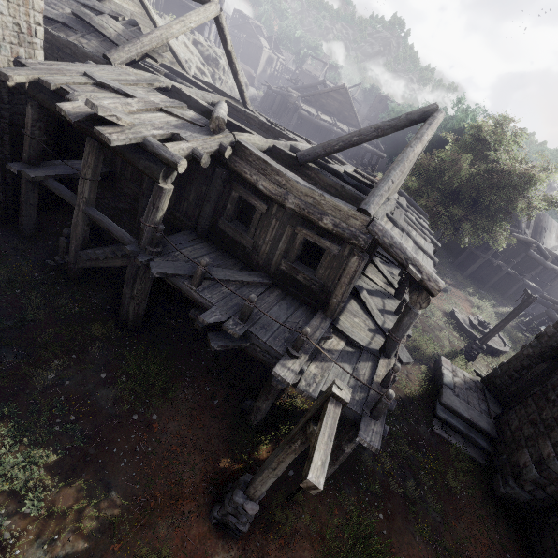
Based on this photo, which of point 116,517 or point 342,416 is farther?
point 342,416

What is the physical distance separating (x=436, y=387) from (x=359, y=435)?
9.12 m

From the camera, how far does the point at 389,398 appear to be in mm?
6291

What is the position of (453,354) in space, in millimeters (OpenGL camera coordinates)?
(9823, -4258, -16660)

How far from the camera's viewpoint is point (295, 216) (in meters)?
8.43

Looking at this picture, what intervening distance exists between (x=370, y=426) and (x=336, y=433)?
3414mm

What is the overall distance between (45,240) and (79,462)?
7.60 metres

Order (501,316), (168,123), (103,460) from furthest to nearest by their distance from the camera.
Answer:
(501,316)
(168,123)
(103,460)

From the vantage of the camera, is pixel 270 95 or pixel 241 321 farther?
pixel 270 95

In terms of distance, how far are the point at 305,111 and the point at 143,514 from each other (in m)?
36.4

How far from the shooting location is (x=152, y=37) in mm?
10133

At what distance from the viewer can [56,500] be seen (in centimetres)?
558

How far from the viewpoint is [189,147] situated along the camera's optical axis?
7258mm

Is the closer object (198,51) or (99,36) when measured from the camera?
(99,36)

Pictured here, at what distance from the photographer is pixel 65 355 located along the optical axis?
7.70 metres

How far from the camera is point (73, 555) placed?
5.16 meters

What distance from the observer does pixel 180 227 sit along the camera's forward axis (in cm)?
1000

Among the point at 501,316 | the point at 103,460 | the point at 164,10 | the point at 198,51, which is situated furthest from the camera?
the point at 164,10

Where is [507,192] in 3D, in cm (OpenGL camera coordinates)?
(1389, 523, -1824)

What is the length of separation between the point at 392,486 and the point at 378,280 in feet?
24.6

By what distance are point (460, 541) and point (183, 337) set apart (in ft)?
33.7

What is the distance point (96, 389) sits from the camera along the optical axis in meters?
7.40

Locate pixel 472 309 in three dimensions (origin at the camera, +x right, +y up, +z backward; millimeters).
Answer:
(15476, -2465, -23804)
